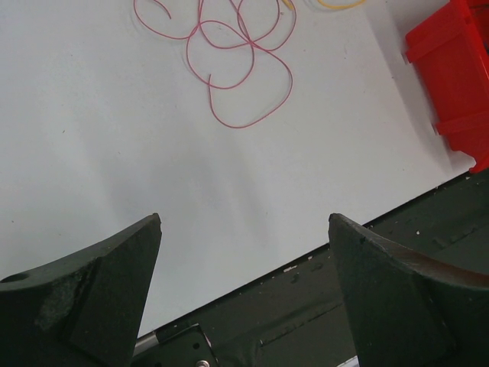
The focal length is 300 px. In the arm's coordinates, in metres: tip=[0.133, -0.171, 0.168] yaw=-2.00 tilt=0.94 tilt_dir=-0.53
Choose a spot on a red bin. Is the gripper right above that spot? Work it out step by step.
Red bin: pixel (448, 45)
Spot straight below the gripper: (222, 211)
Gap right in the picture ≈ 0.217 m
Gap up in the picture ≈ 0.162 m
Picture right, in the arm's axes = (cos(yaw), sin(yaw)) = (cos(-2.00), sin(-2.00)) = (-0.416, -0.909)
Picture up, in the arm's axes = (-sin(yaw), cos(yaw)) = (0.909, -0.416)
Move = gap right · picture right + gap up · picture up = 0.217 · (-0.416, -0.909) + 0.162 · (0.909, -0.416) = (0.057, -0.265) m
Goal = tip + move = (0.133, -0.171) + (0.057, -0.265) = (0.190, -0.436) m
Distance to move = √(0.057² + (-0.265)²) = 0.271 m
Lined up (within 0.02 m)? 0.271 ≥ 0.02, so no
